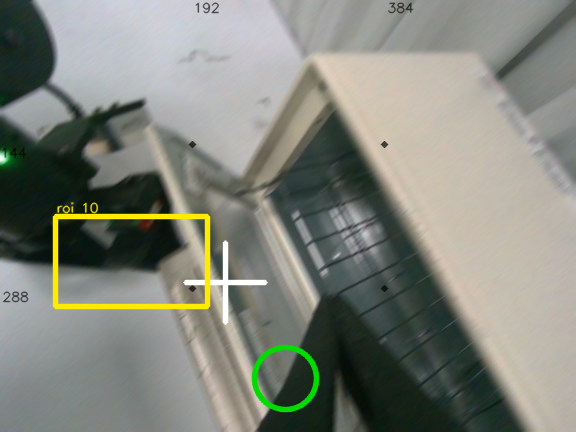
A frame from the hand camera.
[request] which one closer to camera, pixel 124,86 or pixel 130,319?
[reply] pixel 130,319
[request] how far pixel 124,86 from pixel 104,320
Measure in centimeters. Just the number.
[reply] 26.5
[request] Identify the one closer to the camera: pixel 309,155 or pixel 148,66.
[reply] pixel 309,155
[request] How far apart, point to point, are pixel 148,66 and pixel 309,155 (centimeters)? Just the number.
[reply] 26.7
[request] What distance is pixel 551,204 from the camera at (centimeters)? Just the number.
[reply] 27.1
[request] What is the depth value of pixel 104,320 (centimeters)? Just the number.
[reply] 29.9
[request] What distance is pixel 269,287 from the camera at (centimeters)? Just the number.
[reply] 36.7
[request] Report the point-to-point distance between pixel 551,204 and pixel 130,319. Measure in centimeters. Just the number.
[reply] 35.3
